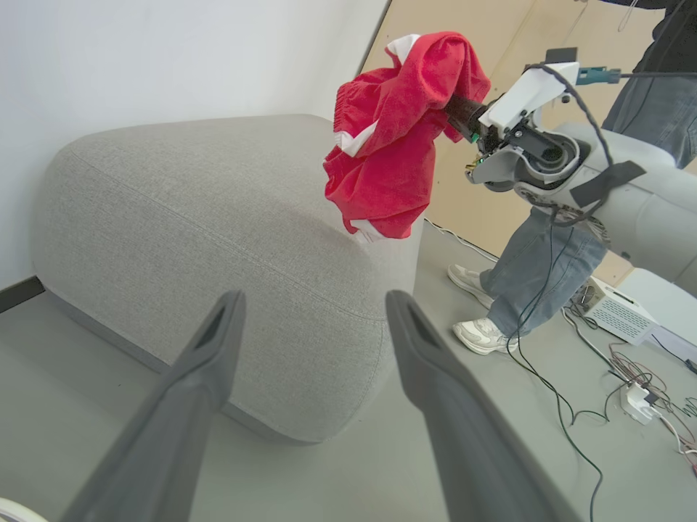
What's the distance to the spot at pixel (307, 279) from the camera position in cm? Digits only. 43.6
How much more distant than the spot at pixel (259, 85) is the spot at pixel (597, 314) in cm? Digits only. 86.4
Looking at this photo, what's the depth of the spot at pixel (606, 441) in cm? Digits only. 104.3
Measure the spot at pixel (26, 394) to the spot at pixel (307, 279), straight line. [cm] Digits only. 45.5
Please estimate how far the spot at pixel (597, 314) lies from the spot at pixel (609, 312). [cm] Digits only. 5.4
